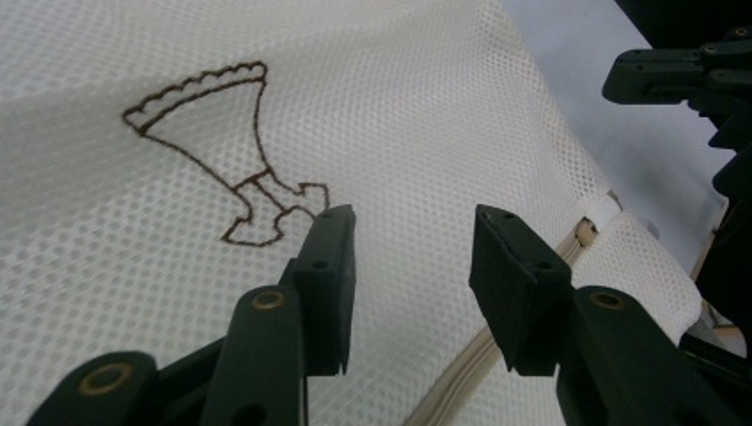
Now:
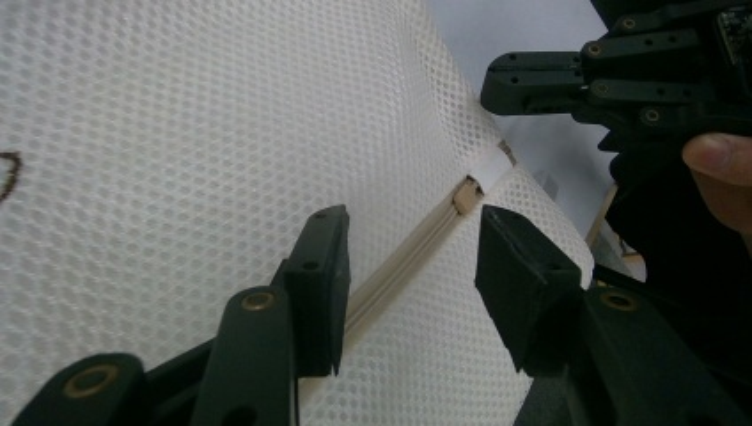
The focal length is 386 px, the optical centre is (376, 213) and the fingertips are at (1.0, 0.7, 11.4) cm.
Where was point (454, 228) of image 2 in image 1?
[579, 256]
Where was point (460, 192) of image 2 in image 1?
[581, 228]
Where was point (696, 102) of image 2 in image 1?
out of view
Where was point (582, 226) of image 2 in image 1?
[686, 266]
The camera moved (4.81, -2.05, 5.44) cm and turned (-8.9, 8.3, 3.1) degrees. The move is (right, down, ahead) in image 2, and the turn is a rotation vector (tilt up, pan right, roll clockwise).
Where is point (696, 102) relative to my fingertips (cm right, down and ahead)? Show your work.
Same point in image 1: out of view, so can't triangulate
Depth: about 14.9 cm
Right of the camera = (x - centre x) * depth / focal length = (696 - 376) * 14.9 / 386 = 12.4 cm
Down from the camera = (y - centre y) * depth / focal length = (102 - 213) * 14.9 / 386 = -4.3 cm
Offset = (right, down, depth) - fingertips = (12.4, -4.3, 14.9) - (1.0, 0.7, 11.4) = (11.4, -5.0, 3.5) cm
Is that point where the fingertips would close? no
